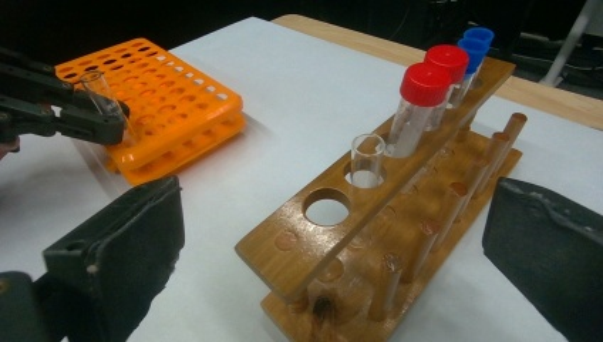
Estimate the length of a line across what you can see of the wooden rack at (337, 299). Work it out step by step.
Real size ≈ 20.9 cm
Opposite edges: (274, 321), (523, 117)
Size in the image = sqrt((523 - 274)^2 + (321 - 117)^2) = 322 px
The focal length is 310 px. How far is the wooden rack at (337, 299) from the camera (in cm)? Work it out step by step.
Depth = focal length * real size / size in the image = 310 * 20.9 / 322 = 20.1 cm
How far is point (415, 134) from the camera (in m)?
0.159
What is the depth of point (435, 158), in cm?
26.5
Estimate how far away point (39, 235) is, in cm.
25.7
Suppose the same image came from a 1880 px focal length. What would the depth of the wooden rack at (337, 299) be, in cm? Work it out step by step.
Depth = focal length * real size / size in the image = 1880 * 20.9 / 322 = 122.0 cm
